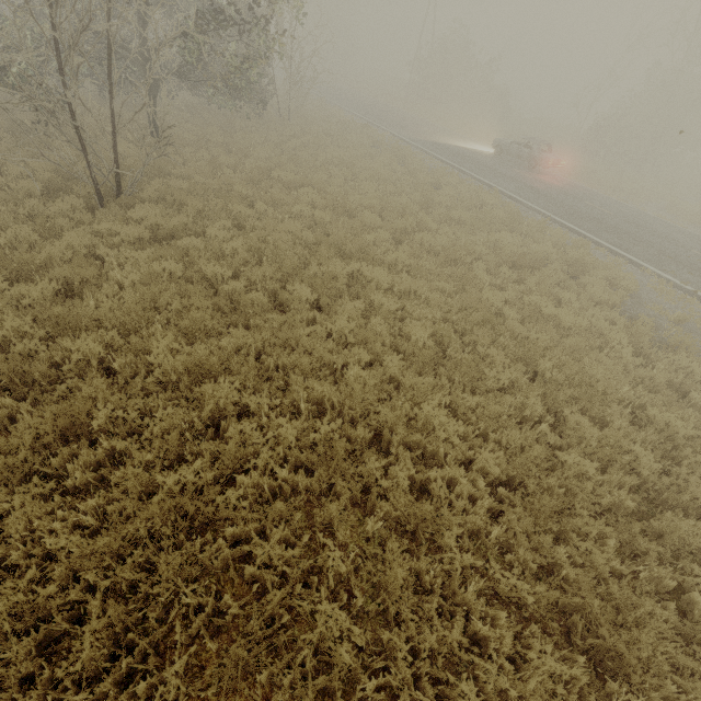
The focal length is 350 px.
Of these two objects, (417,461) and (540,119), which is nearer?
(417,461)

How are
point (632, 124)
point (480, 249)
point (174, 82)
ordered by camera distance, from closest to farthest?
point (480, 249) → point (174, 82) → point (632, 124)

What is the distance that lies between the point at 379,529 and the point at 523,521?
1815 mm

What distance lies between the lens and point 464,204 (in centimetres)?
1351

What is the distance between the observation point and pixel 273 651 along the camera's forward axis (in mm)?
3346

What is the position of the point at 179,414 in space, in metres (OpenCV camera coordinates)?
(-2.37, 0.89, 4.85)

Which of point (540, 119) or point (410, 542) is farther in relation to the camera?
point (540, 119)

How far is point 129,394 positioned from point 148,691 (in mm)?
3363

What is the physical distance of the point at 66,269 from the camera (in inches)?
254

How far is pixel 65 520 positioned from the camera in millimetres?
3723

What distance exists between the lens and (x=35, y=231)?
7.33 m

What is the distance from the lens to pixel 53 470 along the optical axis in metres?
4.02

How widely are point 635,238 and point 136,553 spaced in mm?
17841

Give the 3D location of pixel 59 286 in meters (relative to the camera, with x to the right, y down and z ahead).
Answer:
(-5.04, -1.11, 6.08)

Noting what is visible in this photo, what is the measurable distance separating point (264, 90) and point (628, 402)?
22.6 meters

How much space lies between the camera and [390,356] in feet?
20.1

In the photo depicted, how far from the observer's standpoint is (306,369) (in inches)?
221

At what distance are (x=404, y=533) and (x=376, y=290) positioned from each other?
4.71 m

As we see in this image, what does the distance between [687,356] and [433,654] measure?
8.86 meters

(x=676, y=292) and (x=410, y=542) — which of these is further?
(x=676, y=292)

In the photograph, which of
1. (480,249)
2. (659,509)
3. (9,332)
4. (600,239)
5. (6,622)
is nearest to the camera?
(6,622)

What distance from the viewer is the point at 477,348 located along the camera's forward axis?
6.69 meters

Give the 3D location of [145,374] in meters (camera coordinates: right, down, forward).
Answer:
(-3.12, 0.36, 5.32)
